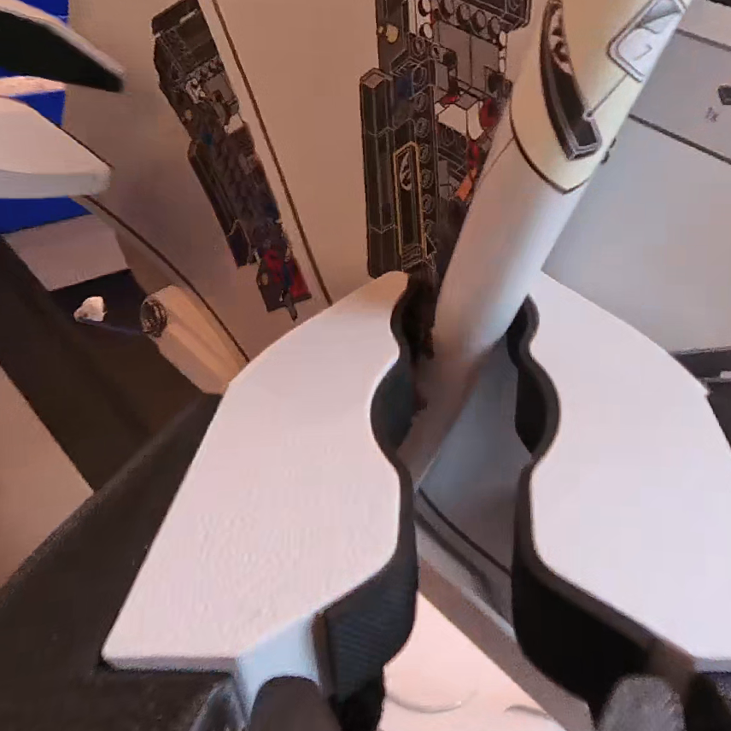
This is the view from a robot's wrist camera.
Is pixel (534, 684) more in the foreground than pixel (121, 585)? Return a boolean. False
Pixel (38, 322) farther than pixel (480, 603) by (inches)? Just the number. 11.9
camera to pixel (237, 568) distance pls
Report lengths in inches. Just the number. 3.0
